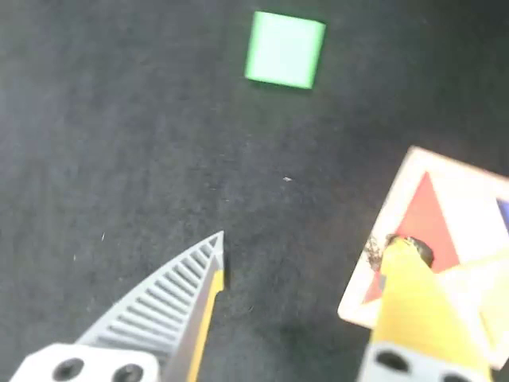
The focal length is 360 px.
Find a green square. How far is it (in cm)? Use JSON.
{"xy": [285, 49], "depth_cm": 19.4}
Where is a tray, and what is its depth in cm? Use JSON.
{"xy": [374, 271], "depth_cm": 23.3}
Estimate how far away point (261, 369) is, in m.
0.255
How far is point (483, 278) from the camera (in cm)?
23.0
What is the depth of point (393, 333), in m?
0.081
